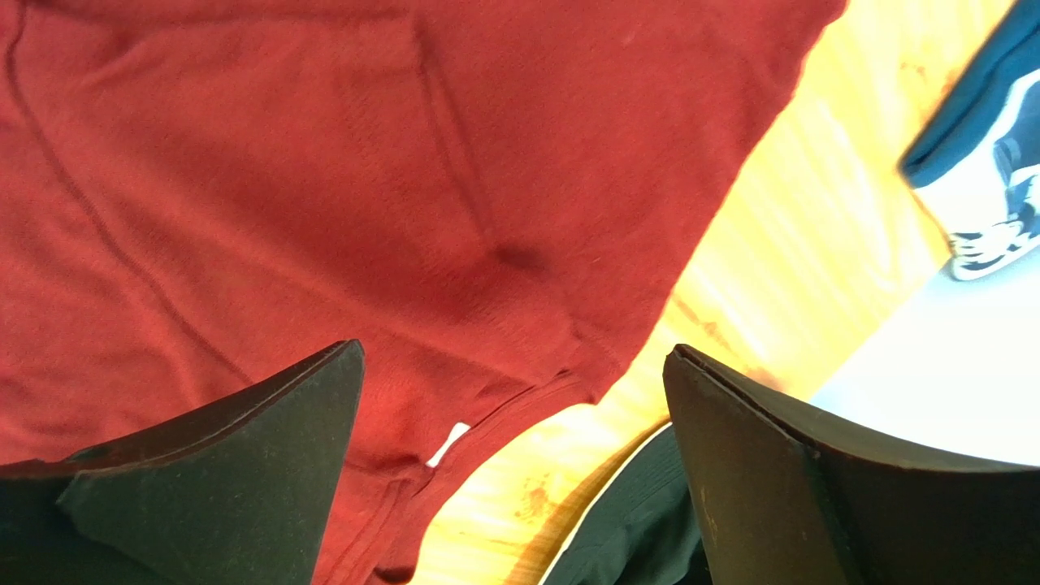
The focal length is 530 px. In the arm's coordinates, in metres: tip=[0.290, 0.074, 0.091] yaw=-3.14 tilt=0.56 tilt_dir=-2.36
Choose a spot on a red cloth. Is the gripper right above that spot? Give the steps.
Red cloth: pixel (417, 175)
Spot straight below the gripper: (434, 250)
Error right in the image ≈ -0.005 m
Error up in the image ≈ 0.031 m
Image right, in the arm's axes = (cos(yaw), sin(yaw)) = (cos(-3.14), sin(-3.14)) = (-1.000, -0.002)
Image up, in the arm's axes = (-sin(yaw), cos(yaw)) = (0.002, -1.000)
Move = error right × image right + error up × image up = -0.005 × (-1.000, -0.002) + 0.031 × (0.002, -1.000) = (0.005, -0.031) m
New position = tip + move = (0.290, 0.074) + (0.005, -0.031) = (0.295, 0.043) m
Distance to move = √(0.005² + (-0.031)²) = 0.031 m
Lined up (within 0.02 m)? 0.031 ≥ 0.02, so no
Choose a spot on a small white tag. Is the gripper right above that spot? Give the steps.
Small white tag: pixel (460, 427)
Spot straight below the gripper: (434, 250)
Error right in the image ≈ 0.005 m
Error up in the image ≈ -0.100 m
Image right, in the arm's axes = (cos(yaw), sin(yaw)) = (cos(-3.14), sin(-3.14)) = (-1.000, -0.002)
Image up, in the arm's axes = (-sin(yaw), cos(yaw)) = (0.002, -1.000)
Move = error right × image right + error up × image up = 0.005 × (-1.000, -0.002) + (-0.100) × (0.002, -1.000) = (-0.005, 0.100) m
New position = tip + move = (0.290, 0.074) + (-0.005, 0.100) = (0.285, 0.174) m
Distance to move = √((-0.005)² + 0.100²) = 0.100 m
Lined up (within 0.02 m)? 0.100 ≥ 0.02, so no
